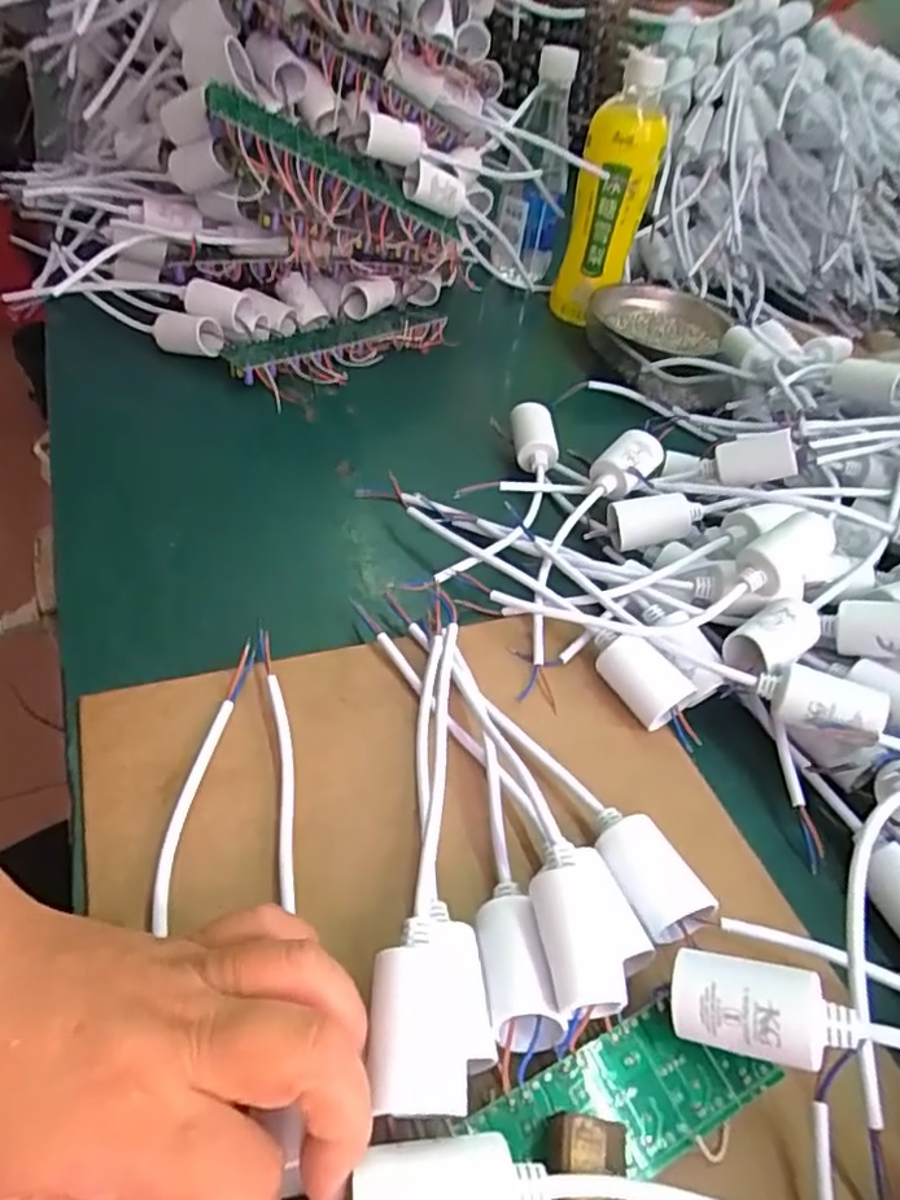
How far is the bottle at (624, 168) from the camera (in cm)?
63.1
